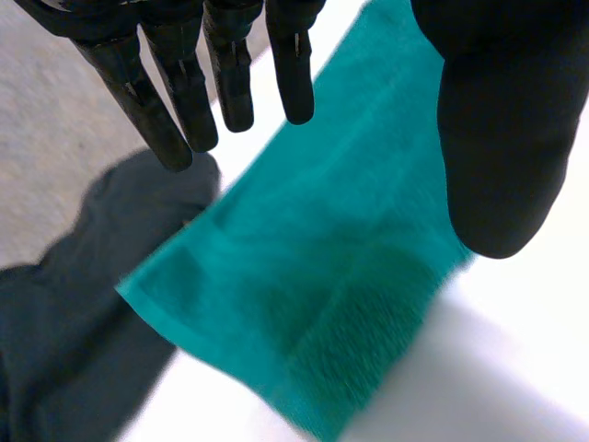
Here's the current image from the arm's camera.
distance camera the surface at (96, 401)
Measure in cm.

Approximately 24.8 cm.

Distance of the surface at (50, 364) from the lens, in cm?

Approximately 24.7 cm.

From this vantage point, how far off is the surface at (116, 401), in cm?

Approximately 24.8 cm.

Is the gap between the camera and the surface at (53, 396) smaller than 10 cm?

No.

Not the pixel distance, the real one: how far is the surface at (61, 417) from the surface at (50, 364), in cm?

Approximately 3.6 cm.

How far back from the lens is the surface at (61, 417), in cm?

Approximately 24.2 cm.

